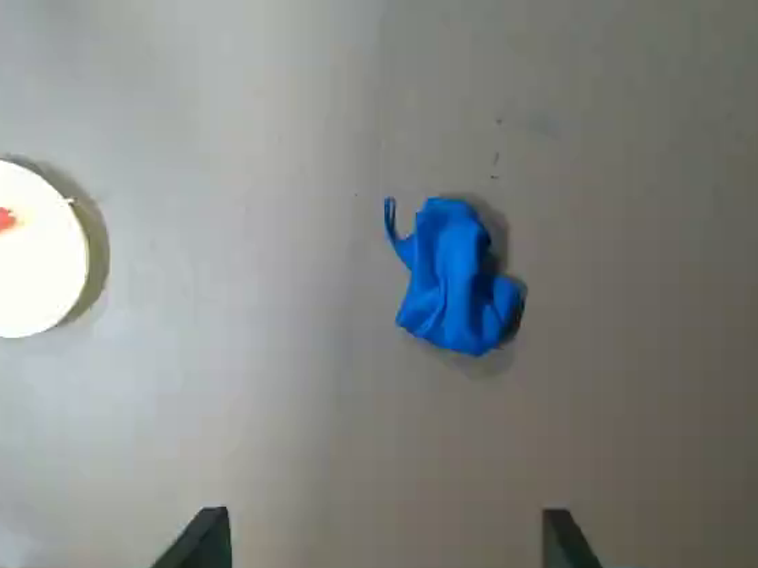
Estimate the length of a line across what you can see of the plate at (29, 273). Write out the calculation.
Real size ≈ 16.8 cm
Edge pixels: (34, 172), (34, 333)
Size in the image = 333 − 172 = 161 px
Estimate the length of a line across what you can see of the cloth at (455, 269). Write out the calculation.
Real size ≈ 15.7 cm
Edge pixels: (447, 197), (466, 354)
Size in the image = √((466 − 447)² + (354 − 197)²) = 158 px
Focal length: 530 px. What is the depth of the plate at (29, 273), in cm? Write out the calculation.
Distance from the camera = focal length × real size / size in the image = 530 × 16.8 / 161 = 55.3 cm
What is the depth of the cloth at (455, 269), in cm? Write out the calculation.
Distance from the camera = focal length × real size / size in the image = 530 × 15.7 / 158 = 52.7 cm
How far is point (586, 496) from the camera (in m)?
0.593
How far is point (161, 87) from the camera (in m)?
0.532
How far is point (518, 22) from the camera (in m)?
0.513
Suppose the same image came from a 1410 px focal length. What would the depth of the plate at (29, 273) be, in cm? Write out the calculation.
Distance from the camera = focal length × real size / size in the image = 1410 × 16.8 / 161 = 147.1 cm
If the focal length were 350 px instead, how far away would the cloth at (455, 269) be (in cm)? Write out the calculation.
Distance from the camera = focal length × real size / size in the image = 350 × 15.7 / 158 = 34.8 cm
